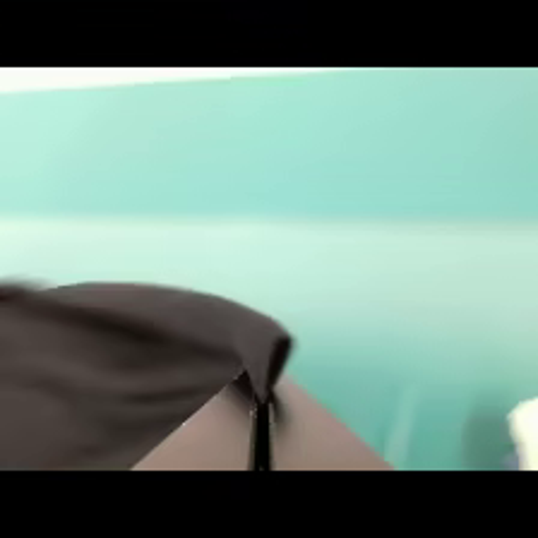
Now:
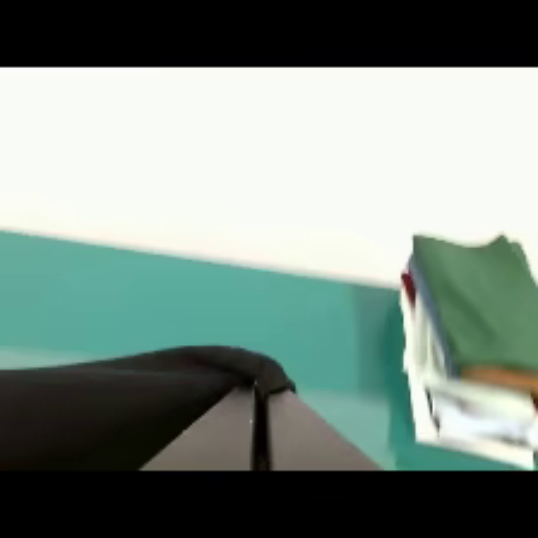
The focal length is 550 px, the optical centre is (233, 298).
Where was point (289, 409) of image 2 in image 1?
on the gripper
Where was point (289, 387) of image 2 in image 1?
on the gripper
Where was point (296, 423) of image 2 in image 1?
on the gripper
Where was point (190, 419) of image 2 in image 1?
on the gripper
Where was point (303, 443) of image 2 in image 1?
on the gripper
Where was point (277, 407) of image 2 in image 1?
on the gripper
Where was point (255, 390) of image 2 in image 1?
on the gripper
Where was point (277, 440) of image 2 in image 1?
on the gripper
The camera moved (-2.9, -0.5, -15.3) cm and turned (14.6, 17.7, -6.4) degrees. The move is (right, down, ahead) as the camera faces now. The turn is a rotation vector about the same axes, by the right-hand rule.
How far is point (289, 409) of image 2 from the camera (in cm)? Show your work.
Match in image 1: it moves with the camera, so can't triangulate
Estimated depth ~ 13.1 cm
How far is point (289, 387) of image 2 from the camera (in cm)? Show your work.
Match in image 1: it moves with the camera, so can't triangulate
Estimated depth ~ 14.8 cm
